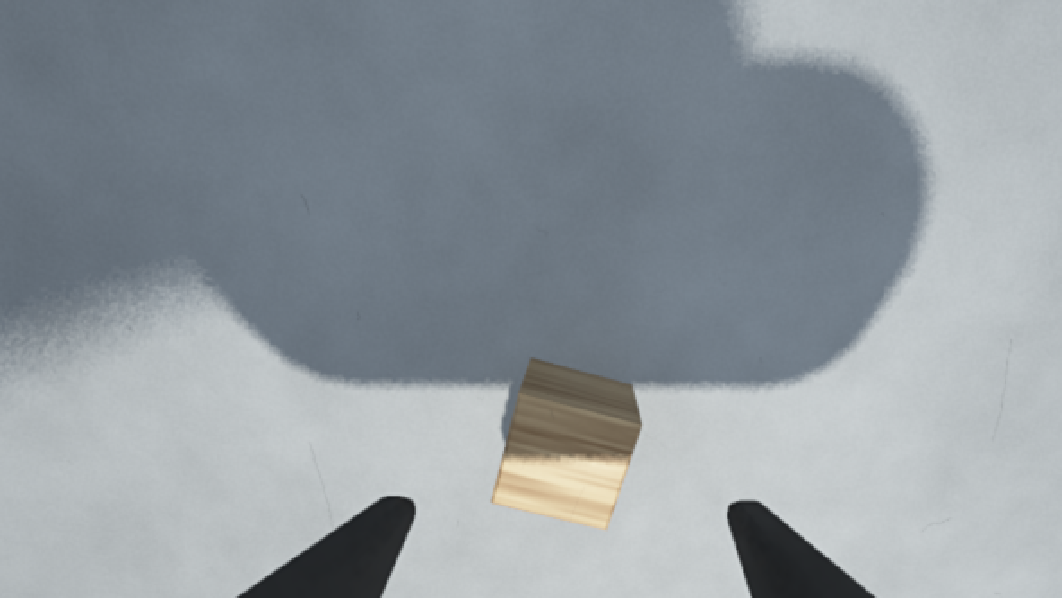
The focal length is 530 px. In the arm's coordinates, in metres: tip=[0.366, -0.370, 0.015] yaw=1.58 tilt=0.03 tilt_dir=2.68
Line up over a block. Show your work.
Block: at (567, 444)
Where the gripper would land: (574, 451)
Gap right in the image: about -0.002 m
Gap up in the image: about 0.002 m
Image right, in the arm's axes = (cos(yaw), sin(yaw)) = (cos(1.58), sin(1.58)) = (-0.009, 1.000)
Image up, in the arm's axes = (-sin(yaw), cos(yaw)) = (-1.000, -0.009)
Move = gap right * image right + gap up * image up = -0.002 * (-0.009, 1.000) + 0.002 * (-1.000, -0.009) = (-0.002, -0.002) m
Goal = tip + move = (0.366, -0.370) + (-0.002, -0.002) = (0.364, -0.372) m
Length of the move = sqrt((-0.002)^2 + (-0.002)^2) = 0.003 m
Lined up already (within 0.02 m)? 0.003 < 0.02, so yes
